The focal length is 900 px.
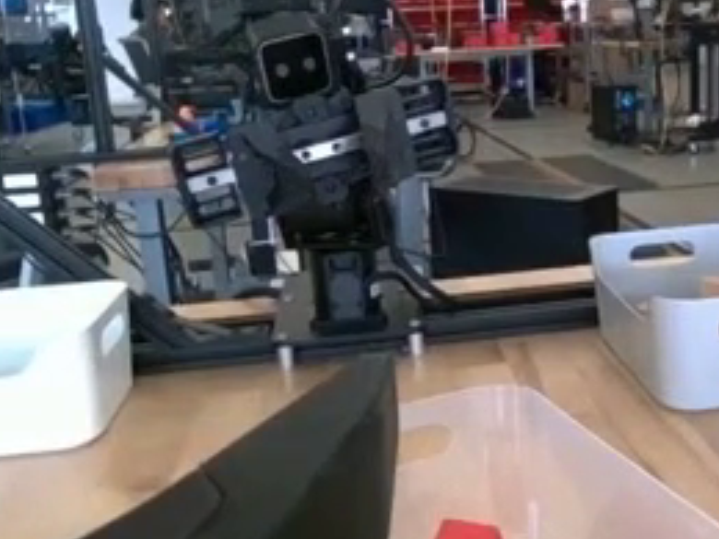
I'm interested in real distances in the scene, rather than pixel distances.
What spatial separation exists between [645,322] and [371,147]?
0.222 meters

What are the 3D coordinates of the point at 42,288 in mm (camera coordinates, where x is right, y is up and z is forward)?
(-244, -15, 743)

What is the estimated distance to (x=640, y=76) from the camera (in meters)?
5.333

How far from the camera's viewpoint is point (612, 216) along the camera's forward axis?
8.879ft

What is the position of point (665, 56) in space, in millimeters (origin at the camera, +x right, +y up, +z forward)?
(1880, 1313, 5279)

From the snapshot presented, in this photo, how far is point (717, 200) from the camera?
438.1 centimetres

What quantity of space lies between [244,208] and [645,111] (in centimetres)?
519.3

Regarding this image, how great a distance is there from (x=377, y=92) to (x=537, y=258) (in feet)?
7.353

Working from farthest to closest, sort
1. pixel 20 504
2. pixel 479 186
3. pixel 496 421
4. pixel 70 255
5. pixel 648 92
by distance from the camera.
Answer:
pixel 648 92 > pixel 479 186 > pixel 70 255 > pixel 20 504 > pixel 496 421

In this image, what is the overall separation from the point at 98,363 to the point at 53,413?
0.143 feet

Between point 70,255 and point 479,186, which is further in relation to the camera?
point 479,186

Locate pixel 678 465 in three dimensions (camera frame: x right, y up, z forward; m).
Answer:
(0.194, -0.119, 0.520)

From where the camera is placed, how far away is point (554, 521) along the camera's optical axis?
446 mm

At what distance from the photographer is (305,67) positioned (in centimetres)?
59.9

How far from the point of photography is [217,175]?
59.5 cm

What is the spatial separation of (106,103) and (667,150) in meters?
3.950

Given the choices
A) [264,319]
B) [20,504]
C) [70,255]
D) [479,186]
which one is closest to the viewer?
[20,504]

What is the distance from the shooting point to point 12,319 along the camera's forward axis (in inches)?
29.41

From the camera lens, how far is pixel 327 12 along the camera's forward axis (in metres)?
0.631

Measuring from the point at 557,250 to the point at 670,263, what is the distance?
1.995 m

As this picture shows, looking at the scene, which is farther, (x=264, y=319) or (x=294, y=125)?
(x=264, y=319)

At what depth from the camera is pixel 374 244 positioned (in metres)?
0.761

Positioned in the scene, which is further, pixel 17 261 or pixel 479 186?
pixel 479 186
